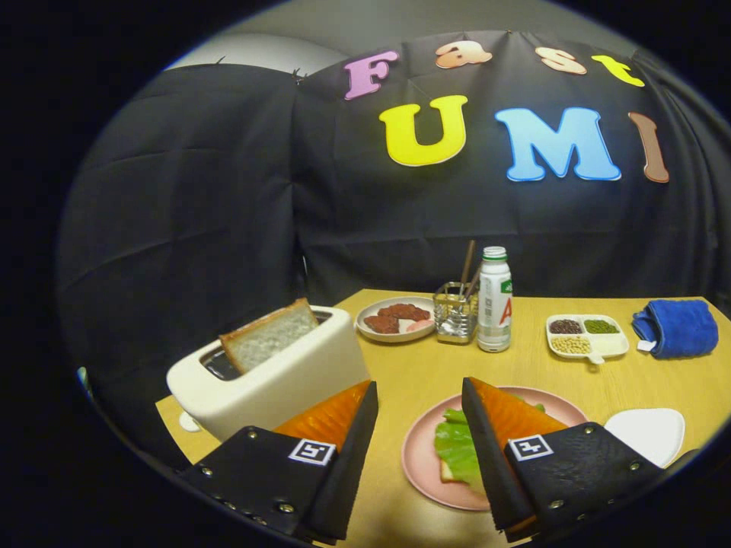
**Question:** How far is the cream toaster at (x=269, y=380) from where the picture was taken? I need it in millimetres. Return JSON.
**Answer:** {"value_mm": 177}

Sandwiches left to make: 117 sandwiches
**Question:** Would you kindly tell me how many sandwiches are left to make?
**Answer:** 117 sandwiches

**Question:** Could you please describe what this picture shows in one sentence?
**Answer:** A two-fingered gripper reaches over a wooden table set with a toaster, plates of food, a bottle, a divided dish and a cloth, in front of a dark curtain with colourful letters.

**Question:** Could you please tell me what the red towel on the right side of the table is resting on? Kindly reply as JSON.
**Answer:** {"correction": "The towel on the right is blue, not red.", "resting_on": "the wooden table"}

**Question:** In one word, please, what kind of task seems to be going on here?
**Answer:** Cooking

